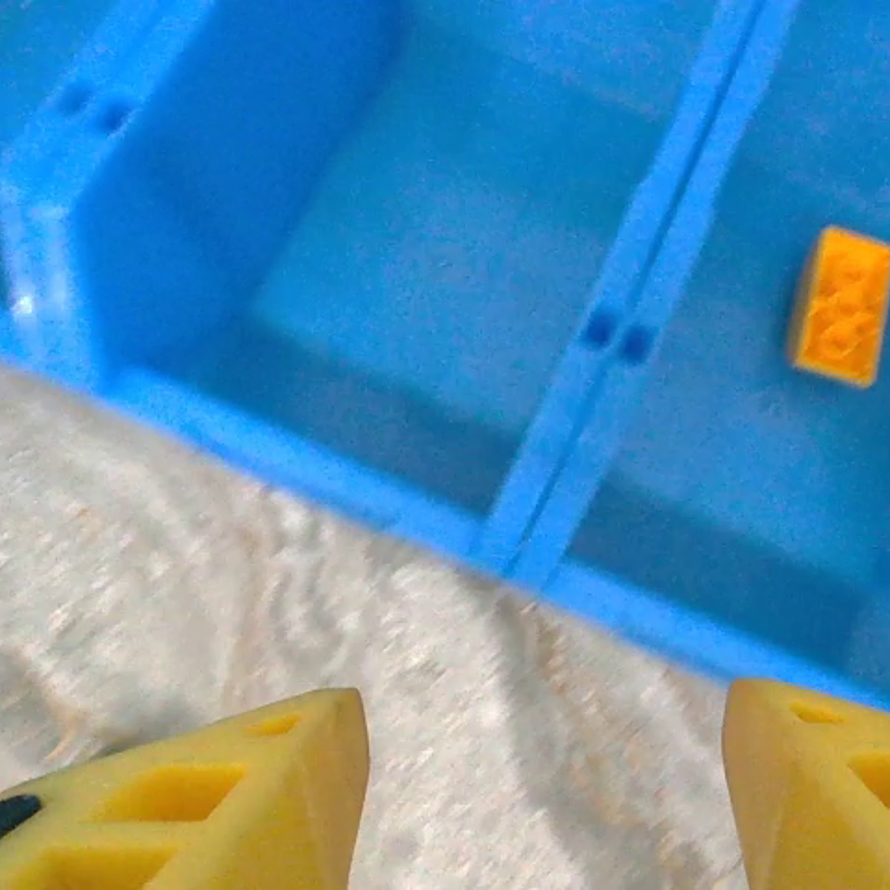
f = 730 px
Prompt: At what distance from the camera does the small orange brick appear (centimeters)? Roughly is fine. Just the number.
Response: 30

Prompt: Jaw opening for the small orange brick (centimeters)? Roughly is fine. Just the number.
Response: 4

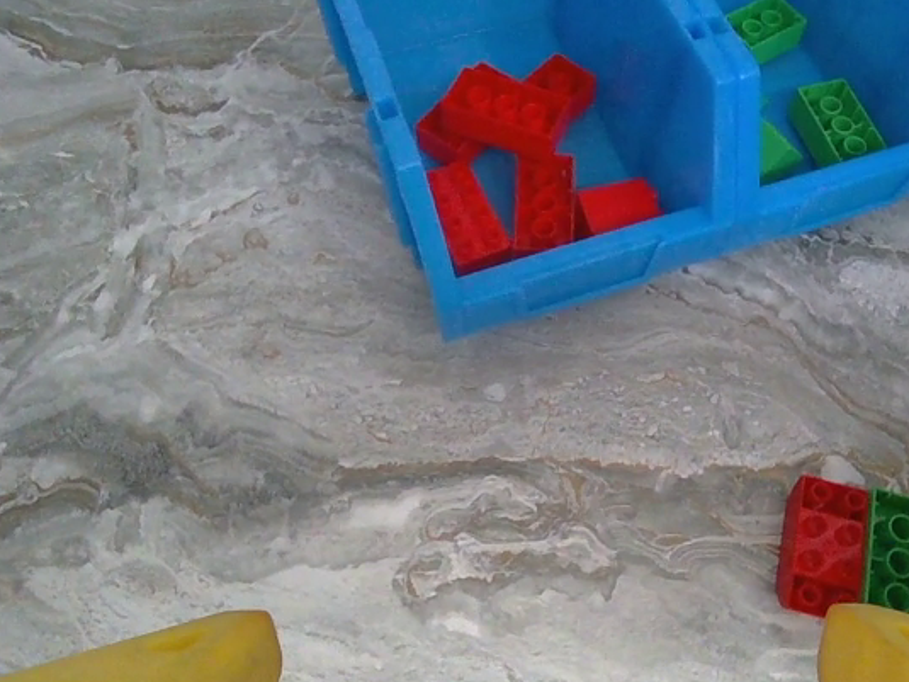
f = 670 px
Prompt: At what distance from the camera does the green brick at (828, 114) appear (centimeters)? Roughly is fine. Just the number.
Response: 39

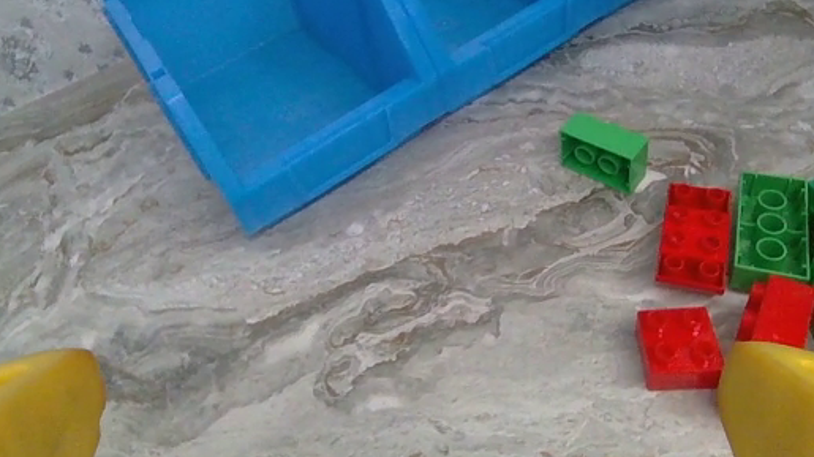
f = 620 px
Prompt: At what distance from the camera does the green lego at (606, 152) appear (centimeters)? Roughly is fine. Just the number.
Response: 36

